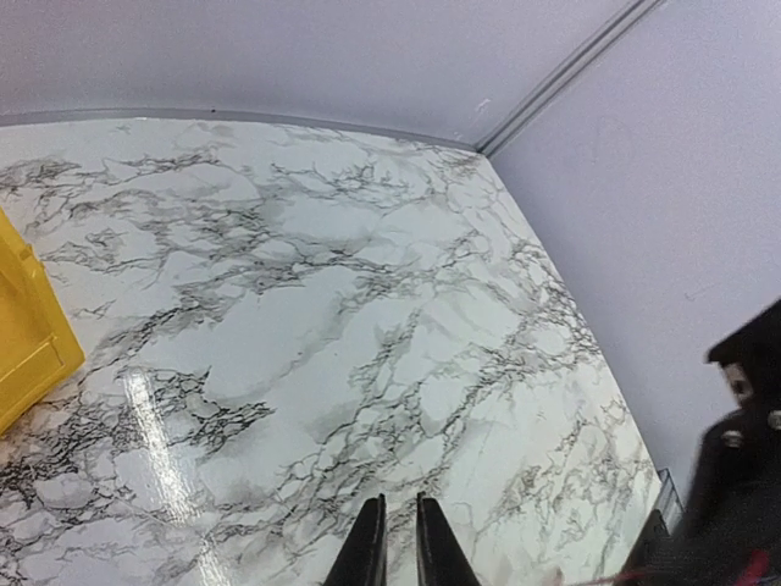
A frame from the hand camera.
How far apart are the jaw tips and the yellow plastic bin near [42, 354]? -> 8.9 inches
